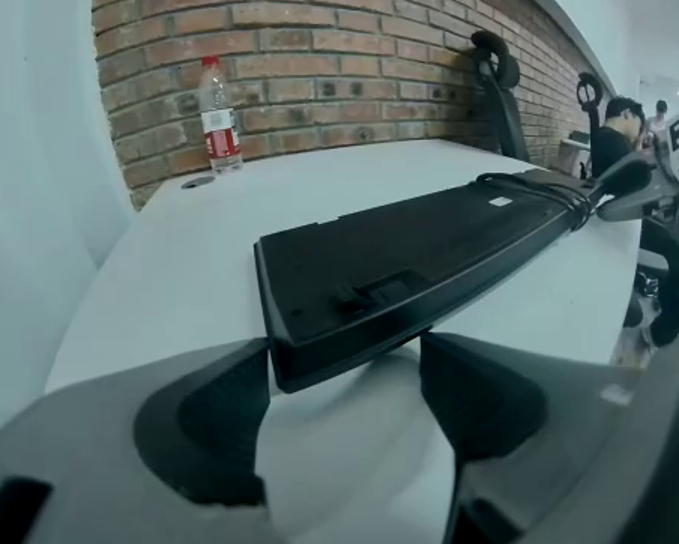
### In the actual world, pixel (383, 32) is how far from pixel (331, 247)? [cm] Round it.
64 cm

### Depth of pixel (205, 62) minus depth of pixel (331, 247)? [cm] Round it.
13 cm

### Find the distance between pixel (205, 62) and pixel (128, 238). [cm] Round it.
32 cm

